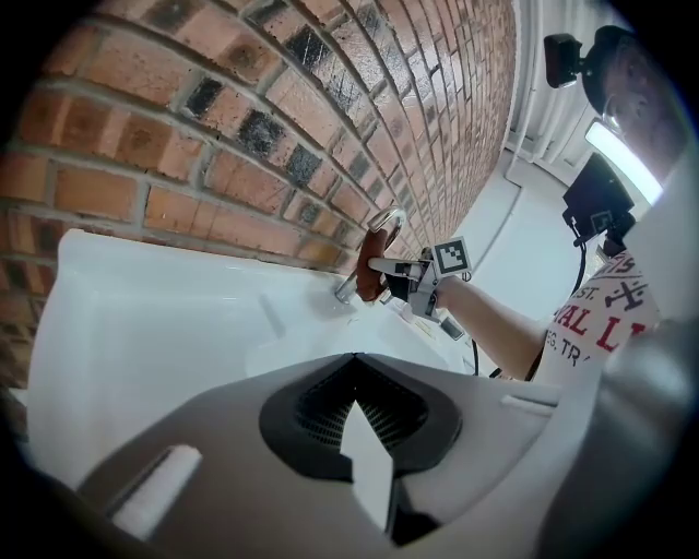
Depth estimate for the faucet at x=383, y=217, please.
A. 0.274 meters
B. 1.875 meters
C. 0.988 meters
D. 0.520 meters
A
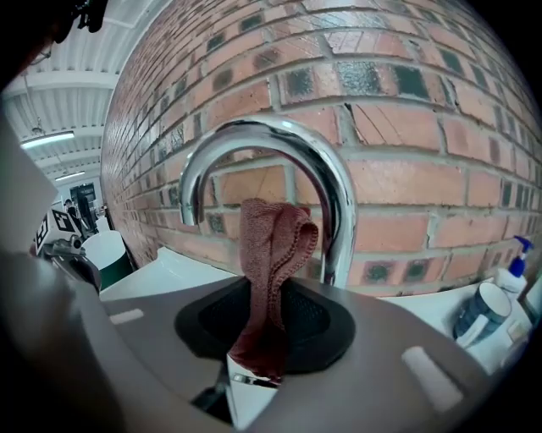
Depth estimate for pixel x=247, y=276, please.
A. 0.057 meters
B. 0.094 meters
B
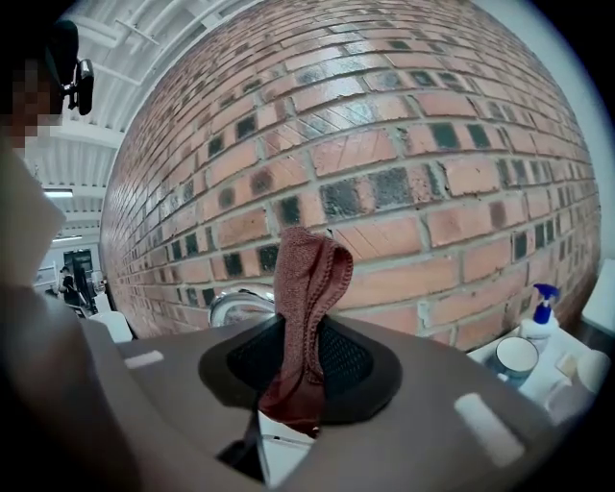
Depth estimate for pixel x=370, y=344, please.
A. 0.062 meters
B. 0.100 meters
A
